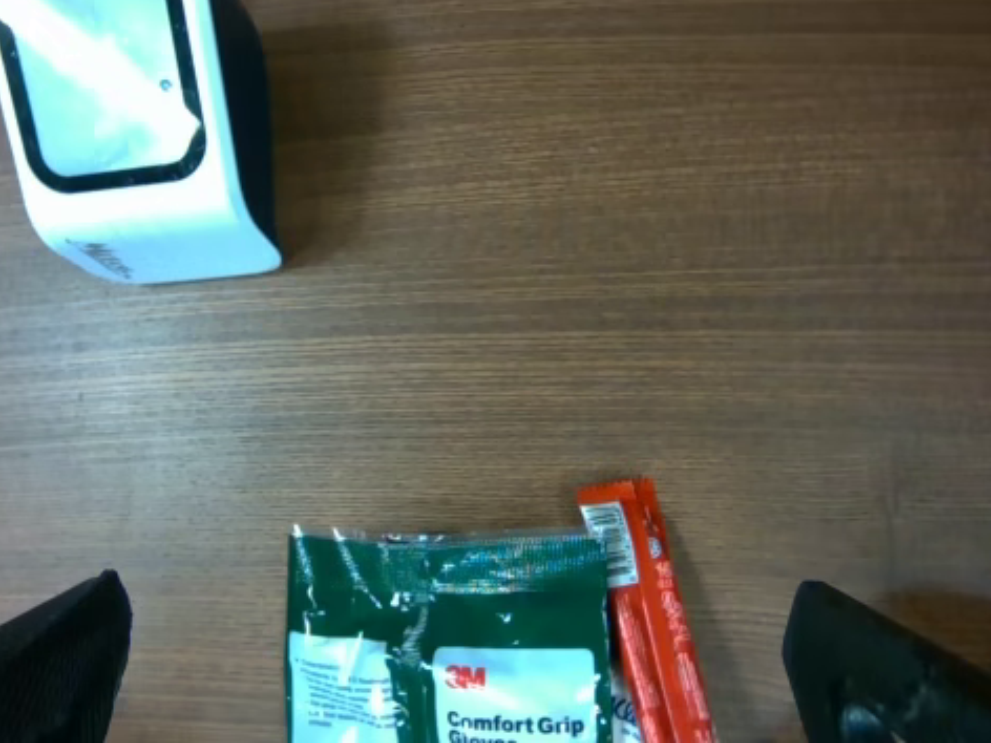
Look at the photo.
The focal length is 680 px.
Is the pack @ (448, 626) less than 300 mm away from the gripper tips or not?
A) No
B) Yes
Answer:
B
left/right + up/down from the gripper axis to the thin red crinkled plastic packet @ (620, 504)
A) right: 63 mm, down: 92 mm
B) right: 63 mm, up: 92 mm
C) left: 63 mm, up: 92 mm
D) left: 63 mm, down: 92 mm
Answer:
A
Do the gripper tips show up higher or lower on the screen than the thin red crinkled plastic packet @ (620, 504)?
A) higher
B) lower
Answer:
B
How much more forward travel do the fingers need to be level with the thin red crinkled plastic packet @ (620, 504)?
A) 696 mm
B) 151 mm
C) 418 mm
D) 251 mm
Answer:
B
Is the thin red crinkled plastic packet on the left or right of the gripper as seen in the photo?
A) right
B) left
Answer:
A
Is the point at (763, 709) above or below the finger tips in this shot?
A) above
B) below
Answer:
B
